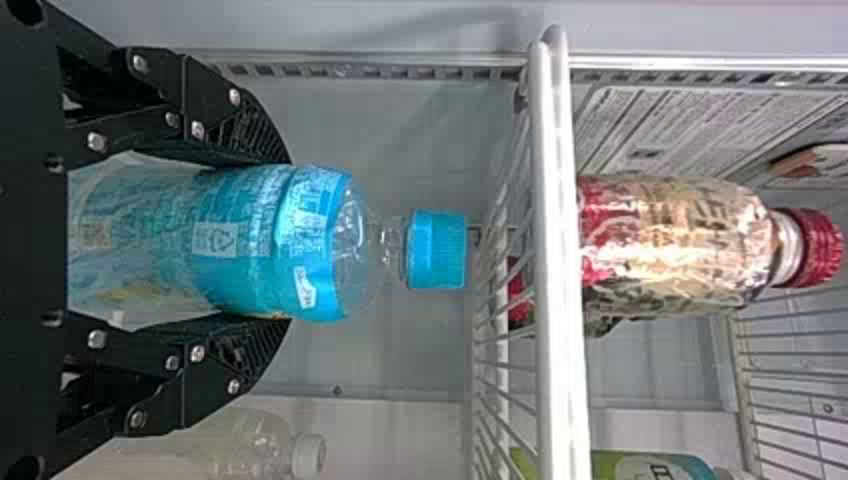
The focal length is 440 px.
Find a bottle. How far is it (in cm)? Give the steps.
Location: (257, 241)
Edges: (263, 314), (271, 166)
Size in pixels = √((271 - 263)² + (314 - 166)²) = 148 px
Actual size ≈ 5.4 cm
Distance = focal length · actual size / size in pixels = 440 · 5.4 / 148 = 16.1 cm
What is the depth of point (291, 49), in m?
0.213
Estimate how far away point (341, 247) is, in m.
0.161
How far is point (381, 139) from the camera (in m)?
0.297
